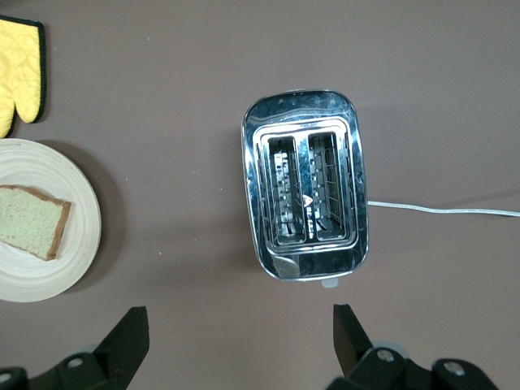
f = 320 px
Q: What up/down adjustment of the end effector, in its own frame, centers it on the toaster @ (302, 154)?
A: 8.5 centimetres up
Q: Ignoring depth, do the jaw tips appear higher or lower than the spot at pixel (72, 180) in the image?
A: lower
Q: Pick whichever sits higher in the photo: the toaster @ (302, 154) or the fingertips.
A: the toaster @ (302, 154)
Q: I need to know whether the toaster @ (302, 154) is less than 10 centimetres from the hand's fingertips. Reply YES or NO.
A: NO
